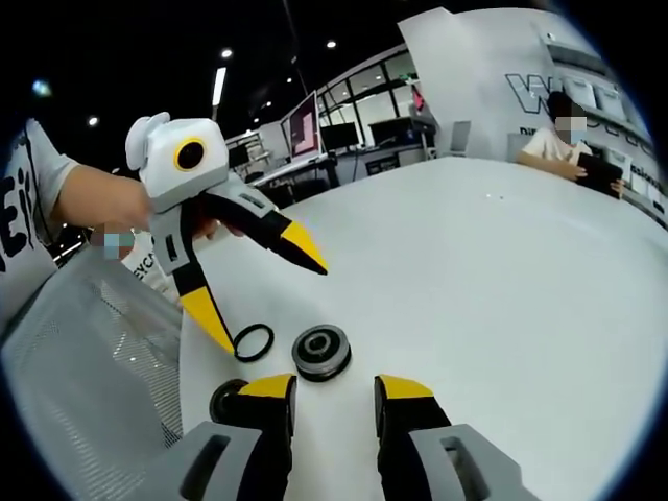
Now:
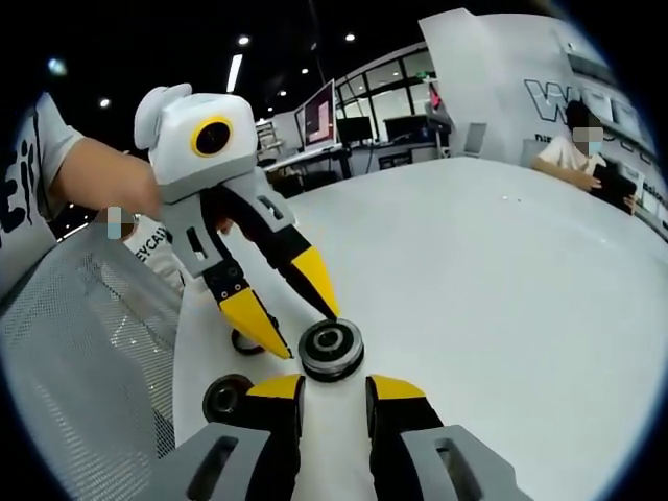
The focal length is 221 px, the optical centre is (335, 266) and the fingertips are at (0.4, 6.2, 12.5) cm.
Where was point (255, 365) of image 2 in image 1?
[253, 370]
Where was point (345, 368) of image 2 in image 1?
[334, 369]
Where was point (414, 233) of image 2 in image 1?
[399, 238]
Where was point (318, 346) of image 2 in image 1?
[309, 349]
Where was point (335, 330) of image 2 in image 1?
[323, 335]
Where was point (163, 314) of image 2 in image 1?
[165, 330]
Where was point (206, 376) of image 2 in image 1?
[209, 384]
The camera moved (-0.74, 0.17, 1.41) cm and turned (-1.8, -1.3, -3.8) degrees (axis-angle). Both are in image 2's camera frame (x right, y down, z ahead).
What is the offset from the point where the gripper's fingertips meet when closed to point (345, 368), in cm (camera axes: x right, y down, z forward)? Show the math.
Same point in image 1: (334, 369)
Lens distortion: too large to triangulate
Depth by eye ≈ 12.2 cm
Right of the camera ≈ 0.6 cm
Down from the camera ≈ 6.1 cm
From the fingertips = (right, down, depth) − fingertips = (0.6, 6.1, 12.2) − (0.4, 6.2, 12.5) = (0.2, -0.1, -0.3) cm
Between the fingers? yes
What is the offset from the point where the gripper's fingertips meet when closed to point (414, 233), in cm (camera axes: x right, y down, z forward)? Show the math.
Same point in image 1: (399, 238)
Lens distortion: small
Corrected for the turn = (399, 238) rotated by (1.8, 1.3, 3.8) degrees = (407, 235)
Shift in x = 407 − 414 = -7 px, too small to triangulate
Depth by eye ≈ 27.0 cm
Right of the camera ≈ 10.2 cm
Down from the camera ≈ -4.3 cm
From the fingertips = (right, down, depth) − fingertips = (10.2, -4.3, 27.0) − (0.4, 6.2, 12.5) = (9.8, -10.5, 14.5) cm
Between the fingers? no
